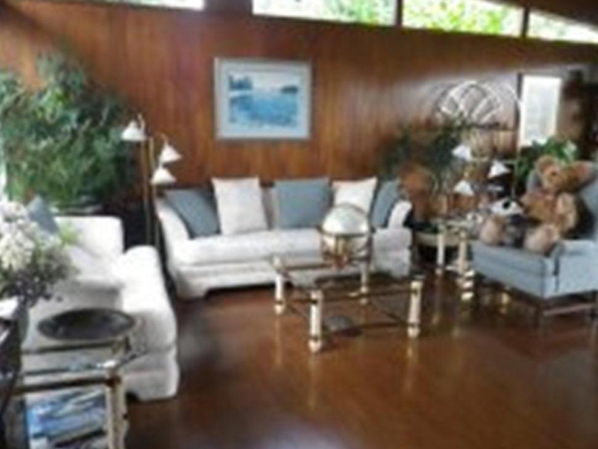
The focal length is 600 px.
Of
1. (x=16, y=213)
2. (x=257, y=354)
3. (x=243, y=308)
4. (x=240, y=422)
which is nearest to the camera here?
(x=16, y=213)

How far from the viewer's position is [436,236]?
18.8 feet

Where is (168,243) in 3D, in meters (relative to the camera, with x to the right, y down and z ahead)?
(-1.06, 0.15, 4.84)

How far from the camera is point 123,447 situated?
8.44 feet

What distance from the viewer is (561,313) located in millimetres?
4423

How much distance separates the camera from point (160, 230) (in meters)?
5.08

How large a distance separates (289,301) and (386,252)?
42.3 inches

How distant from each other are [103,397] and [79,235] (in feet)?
5.84

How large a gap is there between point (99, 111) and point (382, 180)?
2.75 metres

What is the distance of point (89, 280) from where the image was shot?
10.0ft

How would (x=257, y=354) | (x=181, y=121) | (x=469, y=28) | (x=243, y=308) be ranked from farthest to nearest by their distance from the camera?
(x=469, y=28), (x=181, y=121), (x=243, y=308), (x=257, y=354)

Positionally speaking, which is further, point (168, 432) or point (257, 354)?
point (257, 354)

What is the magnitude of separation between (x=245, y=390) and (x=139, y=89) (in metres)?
3.04

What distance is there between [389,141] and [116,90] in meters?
2.74

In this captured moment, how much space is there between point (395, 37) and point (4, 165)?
383cm

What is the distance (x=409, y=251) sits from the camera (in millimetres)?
5388

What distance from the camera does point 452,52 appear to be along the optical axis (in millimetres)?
6352

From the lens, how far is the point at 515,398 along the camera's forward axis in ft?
10.5

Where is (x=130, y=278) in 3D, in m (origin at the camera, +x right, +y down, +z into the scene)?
(-1.00, 0.32, 3.56)

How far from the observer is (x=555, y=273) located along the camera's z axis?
13.7 ft

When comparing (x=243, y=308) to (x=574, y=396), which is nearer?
(x=574, y=396)

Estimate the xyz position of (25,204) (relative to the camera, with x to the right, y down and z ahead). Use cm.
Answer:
(-204, -15, 448)

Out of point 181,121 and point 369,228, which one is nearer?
point 369,228
